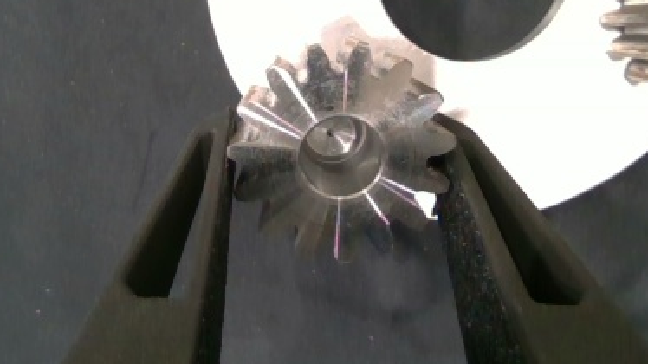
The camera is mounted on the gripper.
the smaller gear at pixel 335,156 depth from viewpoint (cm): 11
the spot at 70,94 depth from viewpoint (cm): 16
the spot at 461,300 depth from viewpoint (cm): 10
